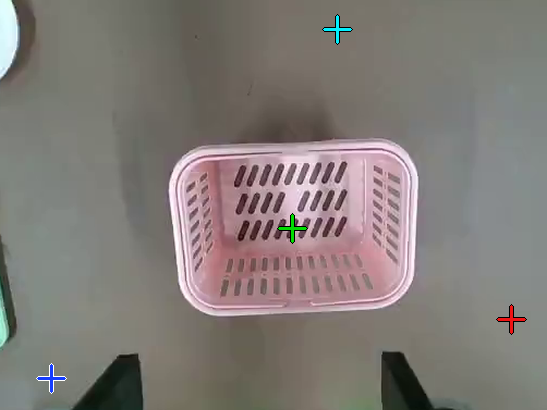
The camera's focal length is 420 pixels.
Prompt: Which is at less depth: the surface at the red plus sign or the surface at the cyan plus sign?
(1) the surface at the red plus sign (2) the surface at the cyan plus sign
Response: 2

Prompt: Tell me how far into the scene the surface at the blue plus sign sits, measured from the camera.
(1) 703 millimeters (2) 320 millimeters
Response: 1

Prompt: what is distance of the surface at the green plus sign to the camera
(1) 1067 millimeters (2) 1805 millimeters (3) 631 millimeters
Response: 3

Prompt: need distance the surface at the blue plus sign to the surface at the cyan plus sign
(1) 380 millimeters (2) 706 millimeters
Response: 2

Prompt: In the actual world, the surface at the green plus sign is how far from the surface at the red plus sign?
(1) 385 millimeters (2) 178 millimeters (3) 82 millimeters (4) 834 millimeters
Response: 1

